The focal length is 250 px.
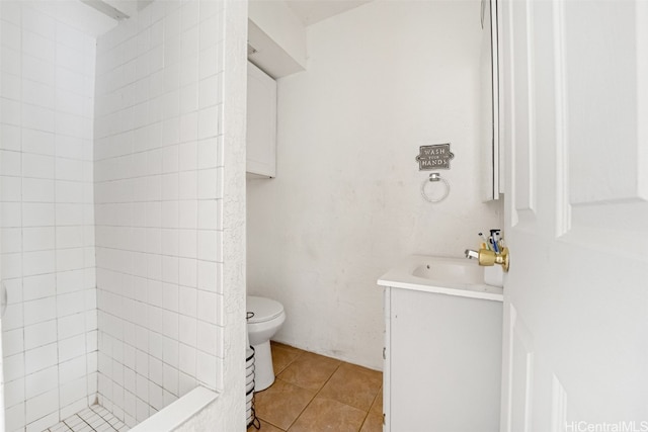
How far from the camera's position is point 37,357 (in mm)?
1217

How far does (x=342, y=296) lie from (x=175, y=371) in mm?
1164

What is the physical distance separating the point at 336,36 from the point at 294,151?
90 centimetres

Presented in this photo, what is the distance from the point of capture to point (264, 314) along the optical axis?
1599 mm

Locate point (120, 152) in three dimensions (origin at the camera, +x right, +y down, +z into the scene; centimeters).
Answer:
(-99, -31, 125)

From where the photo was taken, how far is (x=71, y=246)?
1314 millimetres

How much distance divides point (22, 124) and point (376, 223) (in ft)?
6.37

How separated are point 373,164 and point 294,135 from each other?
719 mm

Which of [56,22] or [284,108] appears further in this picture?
[284,108]

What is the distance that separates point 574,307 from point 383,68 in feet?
6.16

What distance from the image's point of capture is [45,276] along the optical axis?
1249 millimetres

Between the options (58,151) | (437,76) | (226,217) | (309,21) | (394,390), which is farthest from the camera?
(309,21)

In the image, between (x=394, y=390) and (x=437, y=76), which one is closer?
(x=394, y=390)

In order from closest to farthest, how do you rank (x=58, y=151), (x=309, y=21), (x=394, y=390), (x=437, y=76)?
(x=394, y=390)
(x=58, y=151)
(x=437, y=76)
(x=309, y=21)

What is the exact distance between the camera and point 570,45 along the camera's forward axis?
33 centimetres

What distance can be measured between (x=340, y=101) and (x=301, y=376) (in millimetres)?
1980

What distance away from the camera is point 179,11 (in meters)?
1.02

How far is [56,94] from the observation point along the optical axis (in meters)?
1.28

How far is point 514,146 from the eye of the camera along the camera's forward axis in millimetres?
582

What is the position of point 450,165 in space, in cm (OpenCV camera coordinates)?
(79, -32, 159)

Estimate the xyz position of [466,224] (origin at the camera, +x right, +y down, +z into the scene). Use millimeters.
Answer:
(870, 50, 1559)

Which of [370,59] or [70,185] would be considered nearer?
[70,185]

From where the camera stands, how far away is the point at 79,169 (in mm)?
1344
